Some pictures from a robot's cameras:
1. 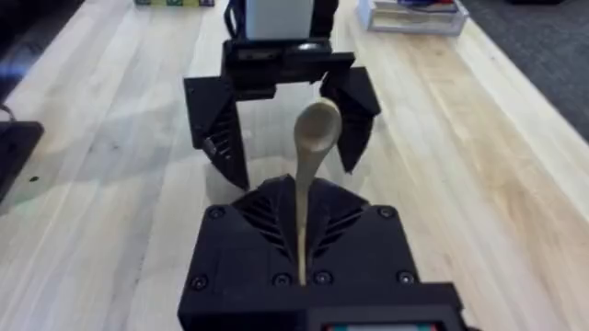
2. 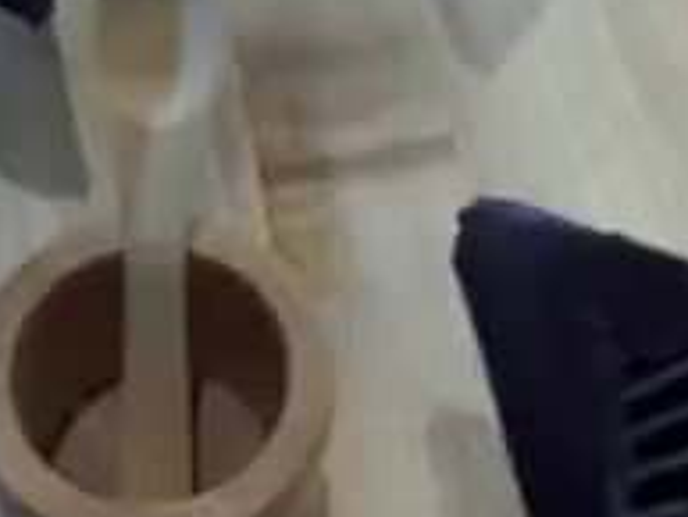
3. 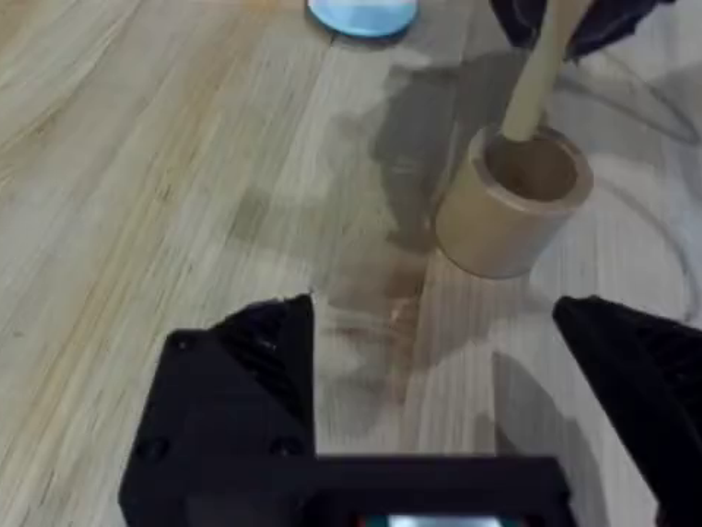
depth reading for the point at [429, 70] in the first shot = 55.8 cm.
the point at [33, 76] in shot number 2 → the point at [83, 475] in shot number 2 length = 10.7 cm.
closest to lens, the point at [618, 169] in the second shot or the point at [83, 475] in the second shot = The point at [83, 475] in the second shot.
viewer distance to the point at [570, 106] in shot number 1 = 201.6 cm.
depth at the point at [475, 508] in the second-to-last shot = 26.0 cm.
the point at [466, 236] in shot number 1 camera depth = 34.3 cm.
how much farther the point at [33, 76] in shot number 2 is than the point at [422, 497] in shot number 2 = 4.1 cm.
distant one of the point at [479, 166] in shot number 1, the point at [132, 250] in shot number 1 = The point at [479, 166] in shot number 1.
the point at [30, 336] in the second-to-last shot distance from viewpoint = 20.9 cm.
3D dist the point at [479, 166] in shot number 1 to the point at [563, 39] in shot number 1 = 302.0 cm.
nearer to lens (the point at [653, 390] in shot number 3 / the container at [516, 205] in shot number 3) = The point at [653, 390] in shot number 3.
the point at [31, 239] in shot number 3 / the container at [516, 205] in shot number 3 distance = 23.6 cm.
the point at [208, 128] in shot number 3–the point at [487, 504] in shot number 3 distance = 27.9 cm.
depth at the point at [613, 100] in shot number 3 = 38.0 cm.
